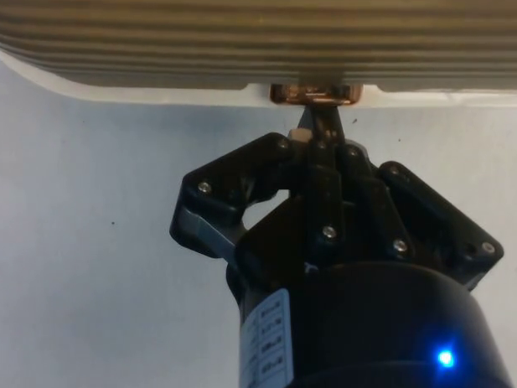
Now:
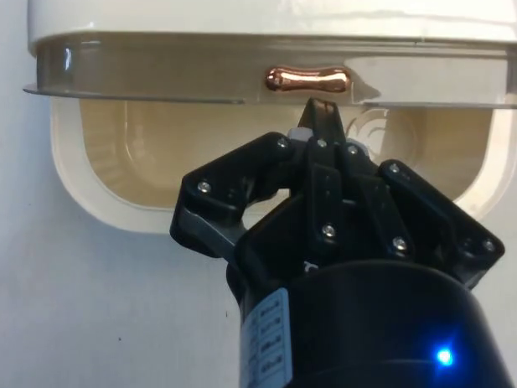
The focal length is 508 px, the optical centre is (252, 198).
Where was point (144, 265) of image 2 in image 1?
[119, 134]
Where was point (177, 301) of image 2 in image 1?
[166, 178]
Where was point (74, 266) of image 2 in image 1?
[30, 137]
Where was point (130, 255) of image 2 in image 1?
[99, 122]
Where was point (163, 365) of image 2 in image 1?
[158, 252]
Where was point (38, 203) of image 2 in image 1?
out of view
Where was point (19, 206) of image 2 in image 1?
out of view
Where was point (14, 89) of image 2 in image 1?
out of view
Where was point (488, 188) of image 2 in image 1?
out of view
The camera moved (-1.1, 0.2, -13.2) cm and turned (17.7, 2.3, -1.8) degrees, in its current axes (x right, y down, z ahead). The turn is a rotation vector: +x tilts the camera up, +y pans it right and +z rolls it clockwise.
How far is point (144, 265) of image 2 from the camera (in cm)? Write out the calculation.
In image 1: (119, 134)
Lens distortion: small
With the camera's turn undone = (119, 134) rotated by (-17.7, -2.3, 1.8) degrees = (95, 288)
Disparity in x = 95 - 144 = -49 px
Pixels from centre = 95 - 252 = -157 px
Depth = (focal length * move right - pixels from centre * move ahead) / disparity = (508 * (-1.1) - (-157) * (-13.2)) / (-49) = (-558.8 - 2072.4) / (-49) = -2631.2 / (-49) = 53.7 cm
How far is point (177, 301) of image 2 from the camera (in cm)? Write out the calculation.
In image 1: (166, 178)
Lens distortion: small
With the camera's turn undone = (166, 178) rotated by (-17.7, -2.3, 1.8) degrees = (139, 336)
Disparity in x = 139 - 177 = -38 px
Pixels from centre = 139 - 252 = -113 px
Depth = (focal length * move right - pixels from centre * move ahead) / disparity = (508 * (-1.1) - (-113) * (-13.2)) / (-38) = (-558.8 - 1491.6) / (-38) = -2050.4 / (-38) = 54.0 cm
